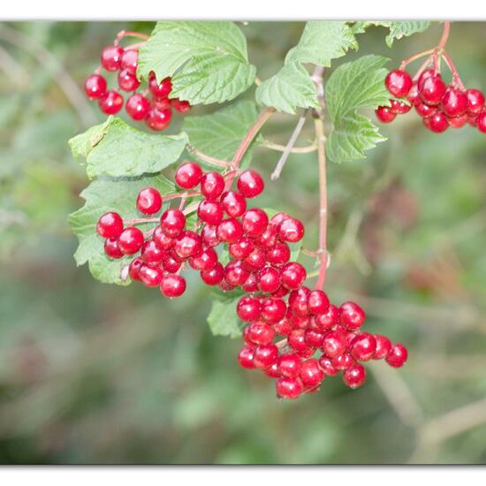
Query: The green leaf at x=199, y=60 — depth (centimetres)? Use a full sentence.
Result: Along the camera's viewing axis, the green leaf at x=199, y=60 is 42 centimeters out.
Query: distance from camera to the berry cluster at x=253, y=276 (centimetres)? Use a full sentence.
Result: The depth of the berry cluster at x=253, y=276 is 40 centimeters.
Query: how far the berry cluster at x=253, y=276 from the green leaf at x=199, y=60
(Unit: centimetres) Use a full sentence.
Result: Measured point to point, the berry cluster at x=253, y=276 and the green leaf at x=199, y=60 are 8 centimeters apart.
Query: what depth is the glossy red fruit at x=352, y=315 at
(Unit: centimetres) Use a full sentence.
Result: The glossy red fruit at x=352, y=315 sits 40 centimeters from the camera.
